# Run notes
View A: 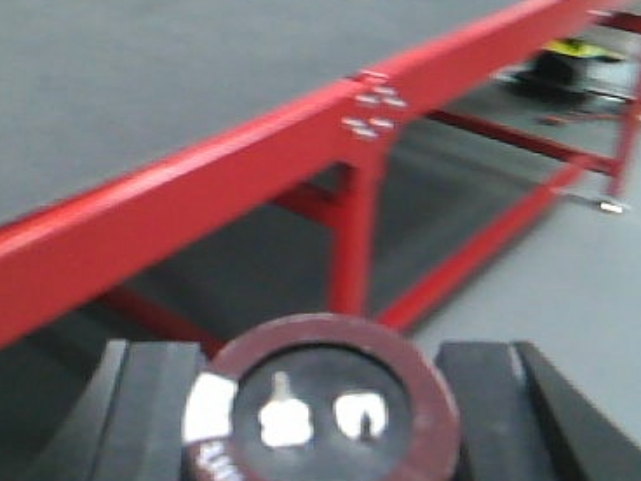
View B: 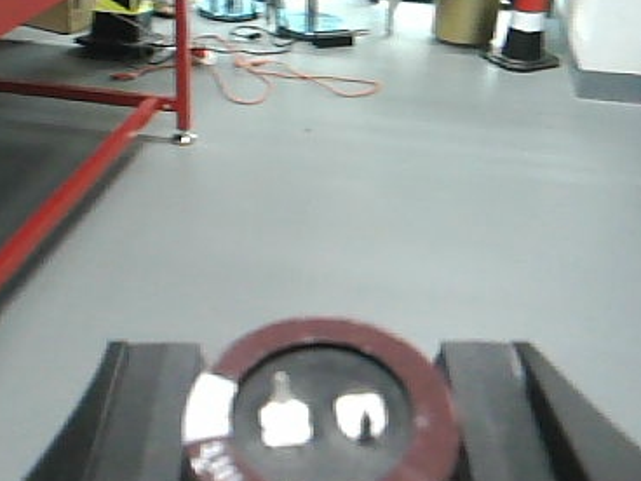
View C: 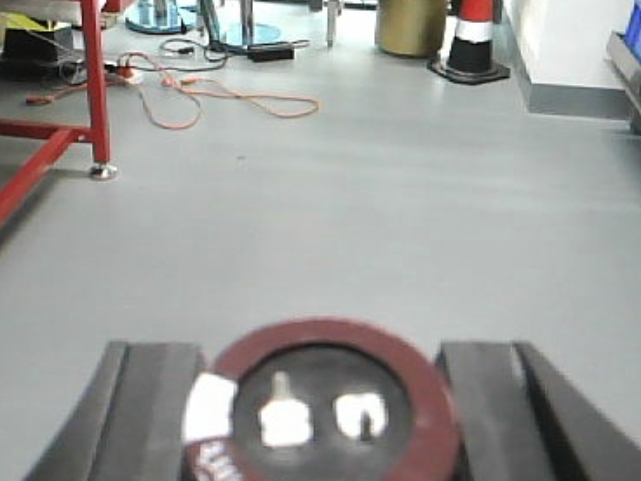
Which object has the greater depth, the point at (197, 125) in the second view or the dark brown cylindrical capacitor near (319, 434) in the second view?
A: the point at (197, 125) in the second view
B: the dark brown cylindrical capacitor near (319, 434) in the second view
A: the point at (197, 125) in the second view
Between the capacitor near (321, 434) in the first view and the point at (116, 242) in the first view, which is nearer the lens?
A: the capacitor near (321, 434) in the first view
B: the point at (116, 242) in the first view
A: the capacitor near (321, 434) in the first view
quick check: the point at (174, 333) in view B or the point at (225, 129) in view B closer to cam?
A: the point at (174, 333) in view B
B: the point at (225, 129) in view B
A: the point at (174, 333) in view B
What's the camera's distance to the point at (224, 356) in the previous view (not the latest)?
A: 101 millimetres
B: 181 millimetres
A: 101 millimetres
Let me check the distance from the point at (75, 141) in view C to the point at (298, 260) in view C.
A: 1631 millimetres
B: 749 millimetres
B: 749 millimetres
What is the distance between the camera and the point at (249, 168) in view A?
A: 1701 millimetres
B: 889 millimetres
B: 889 millimetres
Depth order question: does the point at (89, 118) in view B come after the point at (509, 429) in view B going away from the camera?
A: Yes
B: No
A: Yes
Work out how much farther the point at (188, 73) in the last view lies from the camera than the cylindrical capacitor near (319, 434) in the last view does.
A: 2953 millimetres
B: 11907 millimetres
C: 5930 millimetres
A: 2953 millimetres
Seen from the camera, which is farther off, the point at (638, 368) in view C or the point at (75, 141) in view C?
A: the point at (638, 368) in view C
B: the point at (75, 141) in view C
B: the point at (75, 141) in view C
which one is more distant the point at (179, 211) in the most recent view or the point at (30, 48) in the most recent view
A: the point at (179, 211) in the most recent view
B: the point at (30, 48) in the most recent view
B: the point at (30, 48) in the most recent view
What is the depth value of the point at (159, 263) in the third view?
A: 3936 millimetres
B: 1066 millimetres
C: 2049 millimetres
C: 2049 millimetres
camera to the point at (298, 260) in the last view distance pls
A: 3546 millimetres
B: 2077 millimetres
B: 2077 millimetres
